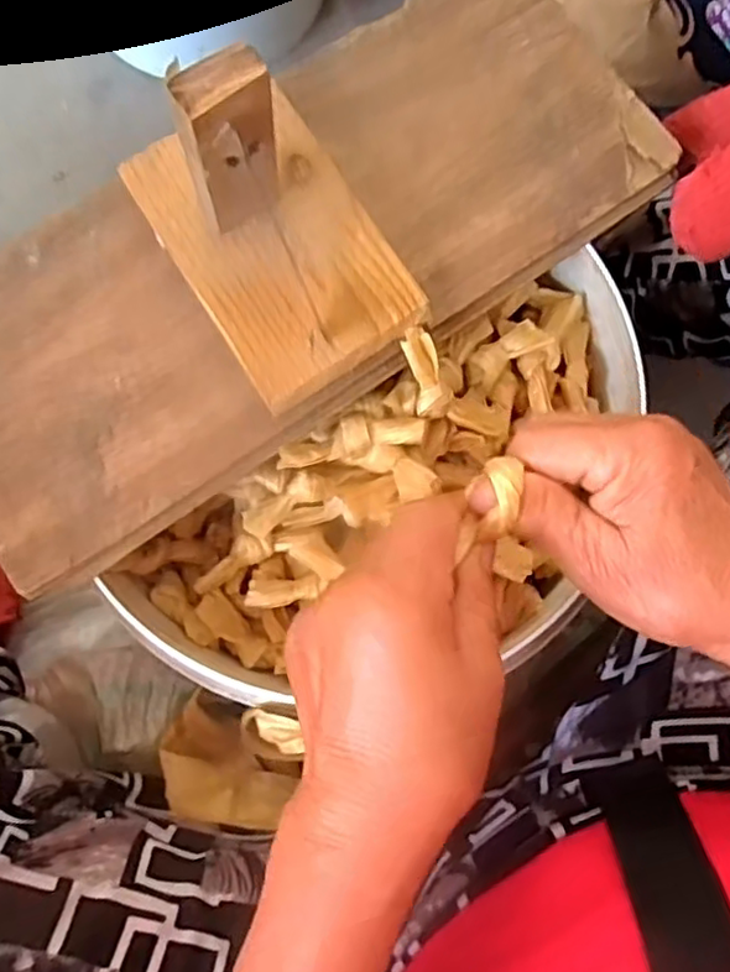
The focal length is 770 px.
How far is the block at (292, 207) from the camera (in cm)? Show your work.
Opposite edges: (167, 75), (361, 363)
Real size ≈ 14.6 cm
Size in pixels = √((361 − 167)² + (363 − 75)²) = 347 px
Distance = focal length × real size ÷ size in pixels = 770 × 14.6 ÷ 347 = 32.4 cm
